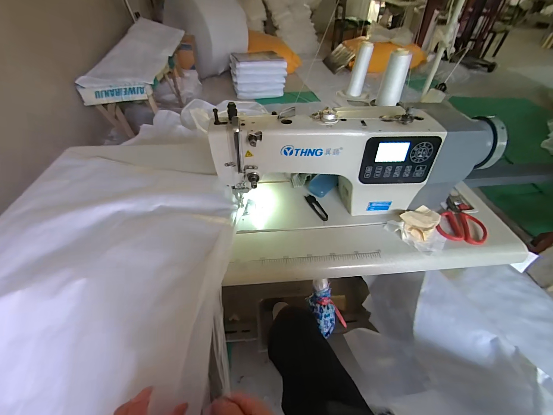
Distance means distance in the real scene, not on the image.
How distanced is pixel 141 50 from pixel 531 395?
2.988 meters

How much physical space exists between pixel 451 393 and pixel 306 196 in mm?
604

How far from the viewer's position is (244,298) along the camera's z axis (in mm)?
1219

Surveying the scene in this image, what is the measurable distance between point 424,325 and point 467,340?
0.323 feet

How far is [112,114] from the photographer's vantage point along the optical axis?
6.706 feet

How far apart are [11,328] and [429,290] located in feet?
3.036

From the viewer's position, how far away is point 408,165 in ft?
1.700

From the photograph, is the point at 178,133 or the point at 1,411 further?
the point at 178,133

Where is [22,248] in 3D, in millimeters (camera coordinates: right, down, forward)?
(-522, 85, 513)

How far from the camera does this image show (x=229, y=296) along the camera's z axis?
1.221m

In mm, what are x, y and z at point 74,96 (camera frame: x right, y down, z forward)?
(-1487, -818, 1830)

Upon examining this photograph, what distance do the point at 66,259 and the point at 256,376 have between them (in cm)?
85.7

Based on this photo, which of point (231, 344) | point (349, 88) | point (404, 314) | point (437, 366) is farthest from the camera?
point (231, 344)

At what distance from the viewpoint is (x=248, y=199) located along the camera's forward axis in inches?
26.11

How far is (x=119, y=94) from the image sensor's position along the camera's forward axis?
1.872 meters

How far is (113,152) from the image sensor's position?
0.763 metres

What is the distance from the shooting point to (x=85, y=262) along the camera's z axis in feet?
1.601

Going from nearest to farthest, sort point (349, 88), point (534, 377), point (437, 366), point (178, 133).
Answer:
point (534, 377), point (437, 366), point (349, 88), point (178, 133)

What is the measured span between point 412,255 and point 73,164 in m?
0.923

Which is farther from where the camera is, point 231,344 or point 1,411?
point 231,344

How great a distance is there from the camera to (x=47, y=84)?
1697mm

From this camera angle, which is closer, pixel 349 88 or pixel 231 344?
pixel 349 88

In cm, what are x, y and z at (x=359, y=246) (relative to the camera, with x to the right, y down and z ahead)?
(18.7, 8.9, 56.3)
